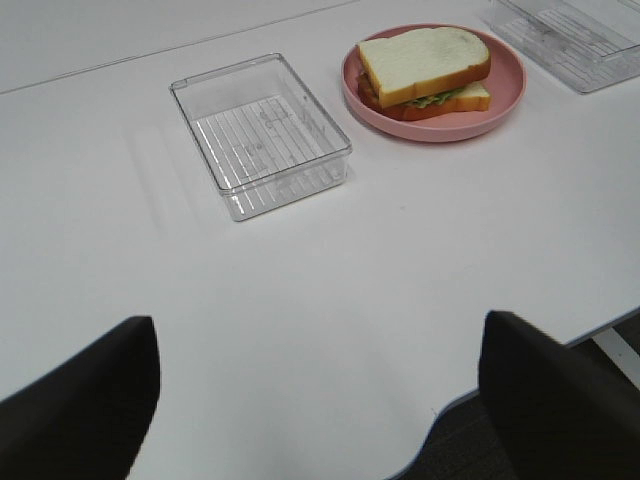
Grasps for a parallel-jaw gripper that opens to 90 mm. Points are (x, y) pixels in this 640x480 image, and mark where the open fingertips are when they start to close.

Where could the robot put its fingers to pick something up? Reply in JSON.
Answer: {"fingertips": [[286, 116], [322, 101]]}

